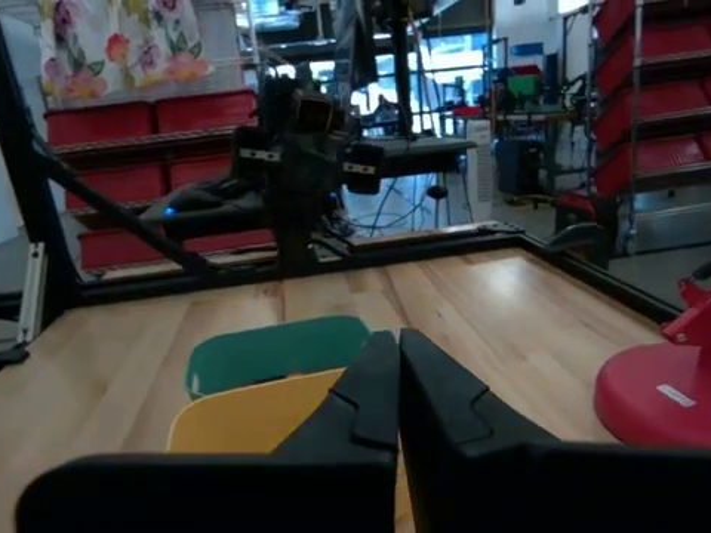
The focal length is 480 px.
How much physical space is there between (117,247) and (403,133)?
1696 millimetres

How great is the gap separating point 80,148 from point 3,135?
1.89 meters

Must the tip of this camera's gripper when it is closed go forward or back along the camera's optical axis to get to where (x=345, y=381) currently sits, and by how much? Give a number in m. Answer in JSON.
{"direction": "back", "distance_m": 0.030}

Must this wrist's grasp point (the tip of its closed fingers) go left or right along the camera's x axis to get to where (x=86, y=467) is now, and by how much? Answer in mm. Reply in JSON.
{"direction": "left", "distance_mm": 27}

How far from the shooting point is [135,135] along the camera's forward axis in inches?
93.77

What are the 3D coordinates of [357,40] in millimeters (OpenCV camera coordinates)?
(4, -484, 1035)

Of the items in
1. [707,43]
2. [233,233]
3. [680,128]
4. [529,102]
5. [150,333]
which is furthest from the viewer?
[529,102]

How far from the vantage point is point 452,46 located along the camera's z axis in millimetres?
5034

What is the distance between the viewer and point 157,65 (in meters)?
2.28

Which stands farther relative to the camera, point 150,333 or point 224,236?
point 224,236

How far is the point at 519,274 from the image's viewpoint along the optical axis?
677 millimetres

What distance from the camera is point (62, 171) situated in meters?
0.67

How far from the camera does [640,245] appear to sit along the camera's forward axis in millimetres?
3198

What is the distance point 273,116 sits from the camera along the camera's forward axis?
622 millimetres

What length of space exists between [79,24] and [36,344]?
2.10 metres

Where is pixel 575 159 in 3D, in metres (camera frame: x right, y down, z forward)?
(2.053, -1.002, 4.564)

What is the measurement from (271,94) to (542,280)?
43.2 centimetres

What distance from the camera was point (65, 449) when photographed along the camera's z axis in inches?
15.50

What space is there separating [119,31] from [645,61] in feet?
9.29

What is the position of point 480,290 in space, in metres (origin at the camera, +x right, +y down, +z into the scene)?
(0.163, 0.032, 0.638)

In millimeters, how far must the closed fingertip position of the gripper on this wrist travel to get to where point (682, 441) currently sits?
297

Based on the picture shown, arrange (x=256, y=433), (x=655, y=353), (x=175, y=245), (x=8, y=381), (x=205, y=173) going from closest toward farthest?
(x=256, y=433), (x=655, y=353), (x=8, y=381), (x=175, y=245), (x=205, y=173)

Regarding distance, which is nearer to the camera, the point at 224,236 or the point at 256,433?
the point at 256,433

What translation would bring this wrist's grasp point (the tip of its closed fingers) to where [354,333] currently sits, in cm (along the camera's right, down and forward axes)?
(-0.8, 4.3, 33.5)

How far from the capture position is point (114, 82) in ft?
7.32

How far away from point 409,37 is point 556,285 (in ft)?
3.64

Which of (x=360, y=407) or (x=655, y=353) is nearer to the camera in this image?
(x=360, y=407)
